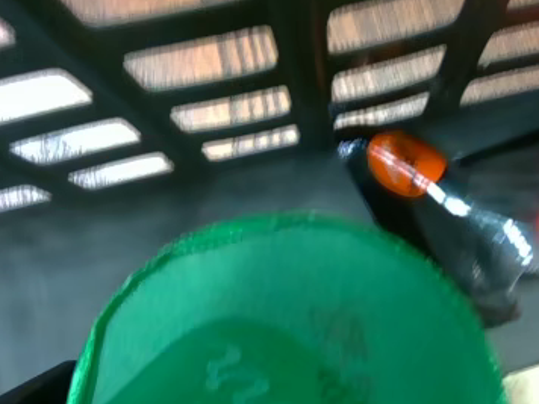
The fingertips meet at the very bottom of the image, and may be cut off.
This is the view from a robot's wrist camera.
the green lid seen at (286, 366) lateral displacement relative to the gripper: left by 0.006m
